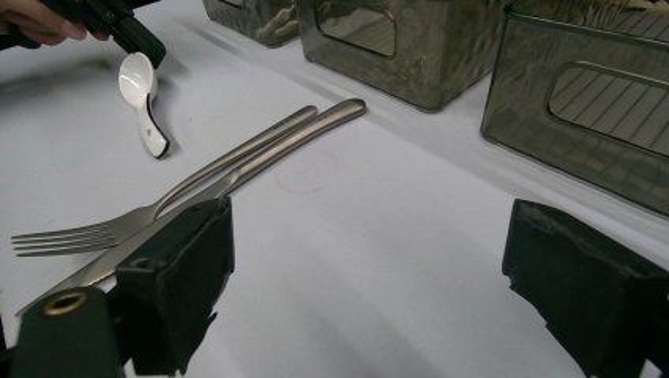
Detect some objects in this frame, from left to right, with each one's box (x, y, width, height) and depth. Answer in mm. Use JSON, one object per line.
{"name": "silver fork", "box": [11, 106, 306, 151], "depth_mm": 192}
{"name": "transparent gray plastic bin", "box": [297, 0, 214, 112], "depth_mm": 213}
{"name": "transparent gray plastic bin", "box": [481, 0, 188, 216], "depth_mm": 237}

